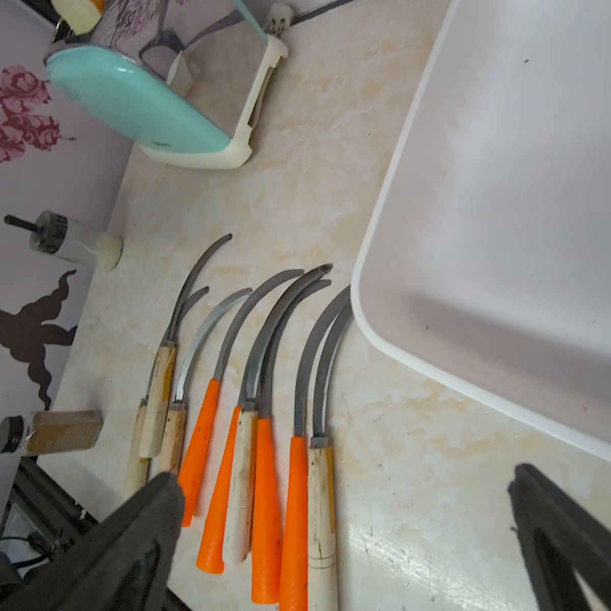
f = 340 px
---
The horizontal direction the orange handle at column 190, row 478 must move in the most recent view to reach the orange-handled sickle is right.
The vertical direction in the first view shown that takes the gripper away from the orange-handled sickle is up.
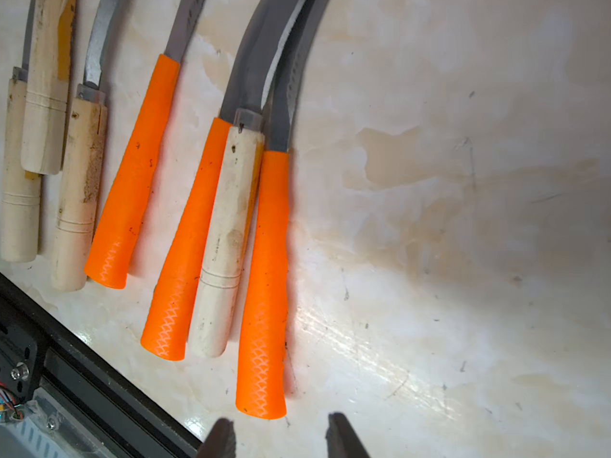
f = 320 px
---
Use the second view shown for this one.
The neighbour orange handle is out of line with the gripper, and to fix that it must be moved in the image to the right.
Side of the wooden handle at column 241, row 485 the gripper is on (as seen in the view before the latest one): right
